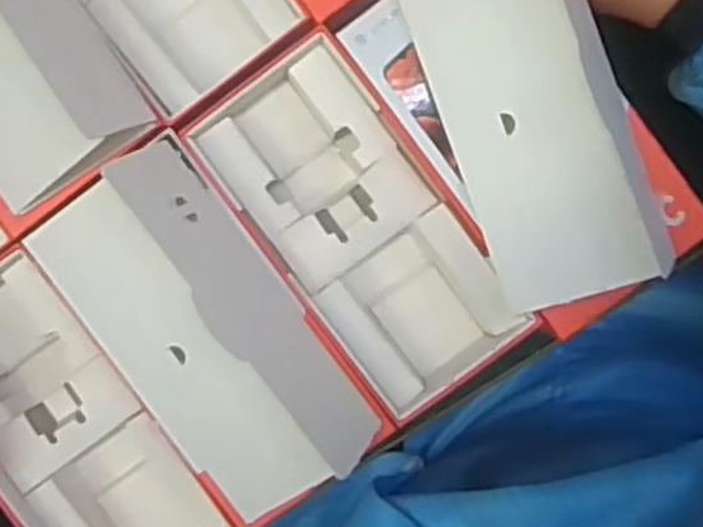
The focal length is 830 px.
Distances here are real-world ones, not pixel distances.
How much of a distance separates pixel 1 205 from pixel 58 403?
0.109 metres

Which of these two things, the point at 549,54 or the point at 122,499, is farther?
the point at 122,499

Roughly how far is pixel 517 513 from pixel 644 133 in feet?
0.602

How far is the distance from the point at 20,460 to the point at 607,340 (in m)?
0.347

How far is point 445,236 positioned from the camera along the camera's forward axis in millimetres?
443

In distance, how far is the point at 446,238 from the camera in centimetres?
44.3

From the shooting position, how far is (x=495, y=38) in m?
0.374

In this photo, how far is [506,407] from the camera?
18.98 inches

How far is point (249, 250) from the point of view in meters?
0.386

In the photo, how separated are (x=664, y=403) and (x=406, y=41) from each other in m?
0.246

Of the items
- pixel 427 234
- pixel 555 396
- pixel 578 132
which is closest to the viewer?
pixel 578 132

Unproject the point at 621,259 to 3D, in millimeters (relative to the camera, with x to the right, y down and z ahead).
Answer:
(114, -2, 362)

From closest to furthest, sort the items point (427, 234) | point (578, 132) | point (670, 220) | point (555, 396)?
point (578, 132) → point (670, 220) → point (427, 234) → point (555, 396)

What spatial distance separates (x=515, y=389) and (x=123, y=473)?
229mm

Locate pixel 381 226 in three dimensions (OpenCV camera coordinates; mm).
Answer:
(14, -18, 411)

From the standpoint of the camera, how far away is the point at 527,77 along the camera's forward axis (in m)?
0.370

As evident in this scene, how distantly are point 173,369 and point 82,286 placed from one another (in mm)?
60

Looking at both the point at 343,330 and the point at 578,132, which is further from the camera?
the point at 343,330

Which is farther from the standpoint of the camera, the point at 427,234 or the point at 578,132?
the point at 427,234

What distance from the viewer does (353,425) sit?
37.7 cm

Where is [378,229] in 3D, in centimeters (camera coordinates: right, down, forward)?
(1.3, -1.7, 41.1)

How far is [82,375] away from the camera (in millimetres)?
415

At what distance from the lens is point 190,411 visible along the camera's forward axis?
387mm
